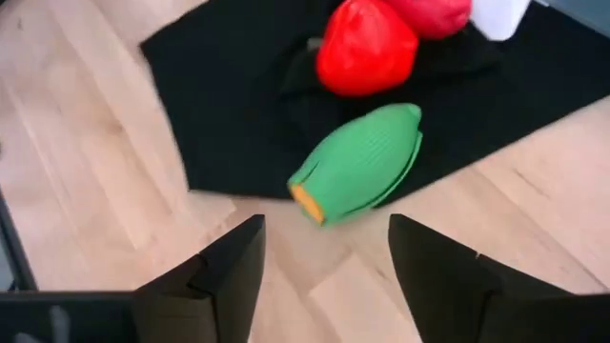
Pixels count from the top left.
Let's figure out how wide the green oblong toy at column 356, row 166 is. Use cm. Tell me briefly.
Something like 5 cm.
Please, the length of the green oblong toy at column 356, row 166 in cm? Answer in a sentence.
My estimate is 9 cm.
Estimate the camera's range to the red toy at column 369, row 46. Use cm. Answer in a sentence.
The camera is 17 cm from the red toy at column 369, row 46.
